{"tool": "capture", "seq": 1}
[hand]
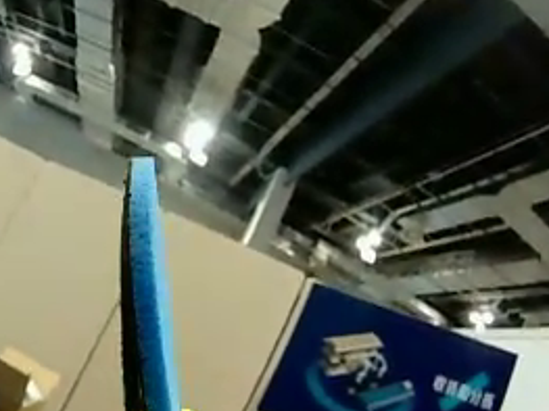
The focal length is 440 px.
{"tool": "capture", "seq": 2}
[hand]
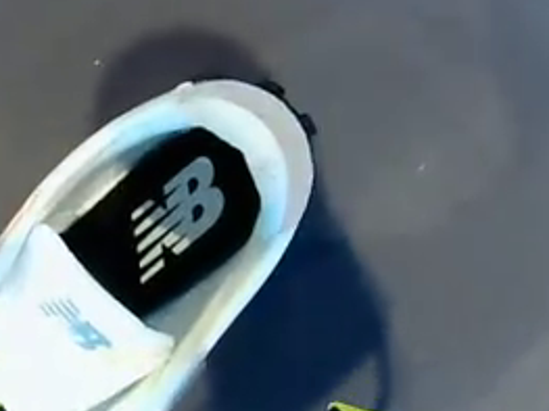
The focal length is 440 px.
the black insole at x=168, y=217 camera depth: 0.2m
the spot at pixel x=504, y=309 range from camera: 0.3m
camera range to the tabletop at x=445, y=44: 0.3m
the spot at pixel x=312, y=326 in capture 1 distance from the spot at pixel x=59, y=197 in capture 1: 1.5m
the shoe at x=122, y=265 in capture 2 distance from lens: 0.2m
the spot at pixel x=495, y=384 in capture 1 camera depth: 1.6m
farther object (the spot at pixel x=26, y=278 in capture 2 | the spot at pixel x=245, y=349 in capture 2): the spot at pixel x=245, y=349 in capture 2
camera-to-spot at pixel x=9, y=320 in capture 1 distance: 1.9m
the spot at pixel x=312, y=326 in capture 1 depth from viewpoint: 1.9m
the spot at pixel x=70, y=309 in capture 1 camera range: 2.0m
